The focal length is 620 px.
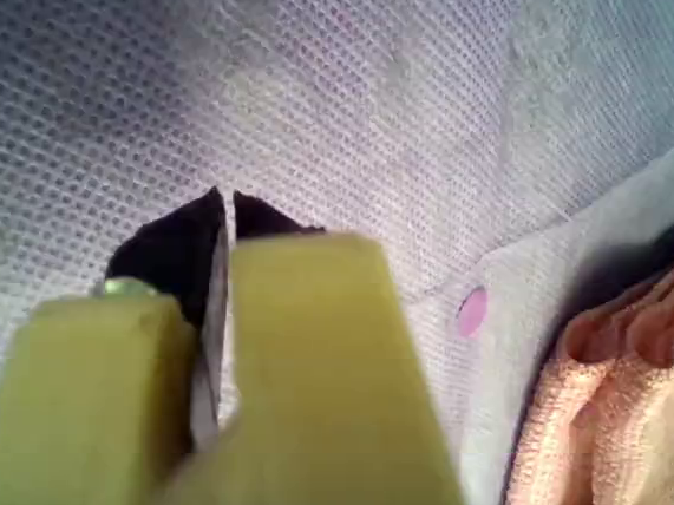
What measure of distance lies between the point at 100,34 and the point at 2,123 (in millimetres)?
15

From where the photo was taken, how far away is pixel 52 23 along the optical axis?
0.065 m

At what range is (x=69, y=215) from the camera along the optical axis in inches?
2.94

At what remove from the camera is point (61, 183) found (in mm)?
73

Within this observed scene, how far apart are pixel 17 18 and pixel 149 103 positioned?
1.7cm

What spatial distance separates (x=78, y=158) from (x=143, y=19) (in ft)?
0.059

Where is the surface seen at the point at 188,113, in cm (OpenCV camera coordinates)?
(-1.9, -1.8, 7.8)

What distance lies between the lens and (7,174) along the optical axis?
2.70 inches

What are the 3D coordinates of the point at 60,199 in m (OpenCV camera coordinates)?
(-0.033, -0.006, 0.073)

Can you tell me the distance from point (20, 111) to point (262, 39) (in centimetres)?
3.1

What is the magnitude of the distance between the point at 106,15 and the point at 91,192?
0.069 feet

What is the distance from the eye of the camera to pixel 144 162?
0.077 metres

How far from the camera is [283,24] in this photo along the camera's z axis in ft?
0.262

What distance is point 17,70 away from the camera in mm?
65

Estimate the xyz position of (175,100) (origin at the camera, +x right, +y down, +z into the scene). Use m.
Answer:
(-0.020, -0.019, 0.076)

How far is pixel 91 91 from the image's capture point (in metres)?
0.070

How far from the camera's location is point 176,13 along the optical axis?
7.2 cm
